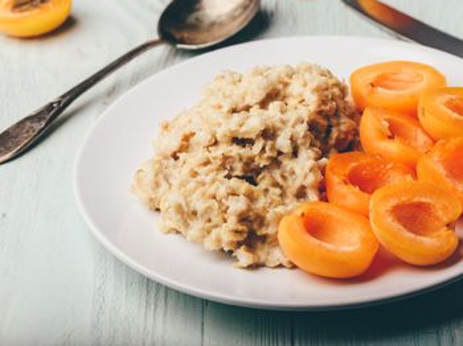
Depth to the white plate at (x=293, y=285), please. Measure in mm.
around 603 millimetres

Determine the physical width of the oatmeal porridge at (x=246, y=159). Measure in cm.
around 10.7 centimetres

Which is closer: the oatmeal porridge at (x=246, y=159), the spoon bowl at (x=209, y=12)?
the oatmeal porridge

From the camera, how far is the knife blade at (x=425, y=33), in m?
around 0.792 metres

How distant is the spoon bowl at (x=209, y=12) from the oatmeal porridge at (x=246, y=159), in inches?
around 7.6 inches

